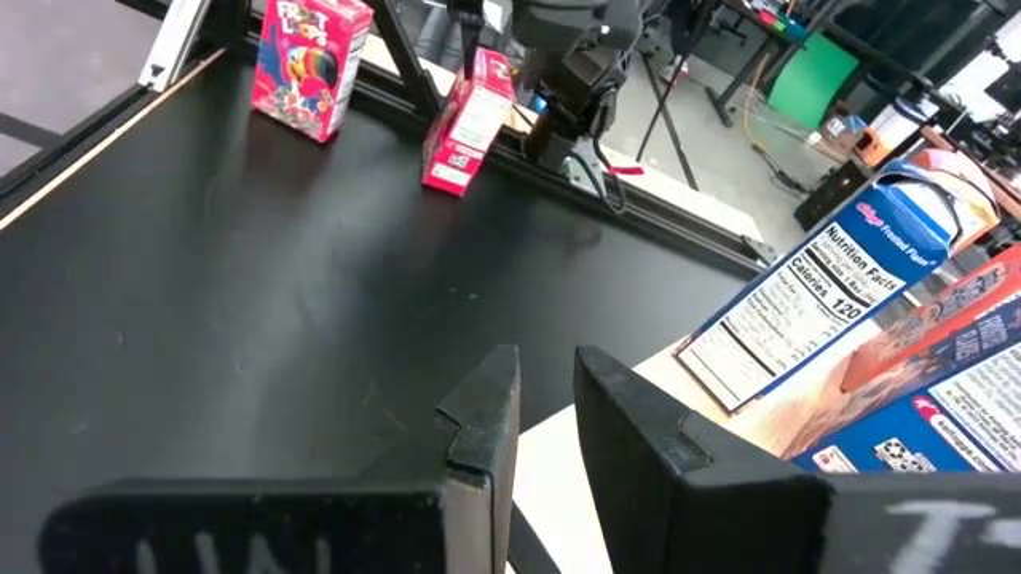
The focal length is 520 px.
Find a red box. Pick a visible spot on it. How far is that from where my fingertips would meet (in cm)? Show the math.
Where the fingertips would meet: at (556, 371), depth ≈ 10.9 cm
Red box: at (313, 29), depth ≈ 42.2 cm
Ahead = object depth − fingertip depth = 42.2 − 10.9 = 31.3 cm
Right of the fingertips ≈ -16.8 cm
Down from the fingertips ≈ -22.7 cm
Distance = √(ahead² + right² + down²) = √(31.3² + (-16.8)² + (-22.7)²) = 42.2 cm
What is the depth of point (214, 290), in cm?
34.1
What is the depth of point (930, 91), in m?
3.362
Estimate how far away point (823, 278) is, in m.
0.206
